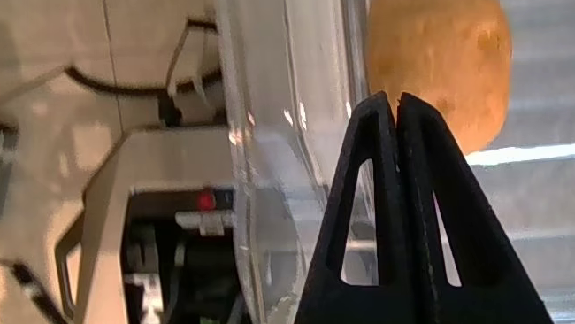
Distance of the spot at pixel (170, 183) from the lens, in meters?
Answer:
Looks like 1.082m.
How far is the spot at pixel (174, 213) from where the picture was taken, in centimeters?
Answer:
That's 107.5cm.
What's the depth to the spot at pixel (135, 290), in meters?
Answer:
1.131m.
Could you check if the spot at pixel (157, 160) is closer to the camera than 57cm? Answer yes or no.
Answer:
no
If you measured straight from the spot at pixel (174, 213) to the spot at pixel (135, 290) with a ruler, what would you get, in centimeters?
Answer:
~18.0cm
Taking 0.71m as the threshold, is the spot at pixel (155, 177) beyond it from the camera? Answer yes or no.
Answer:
yes
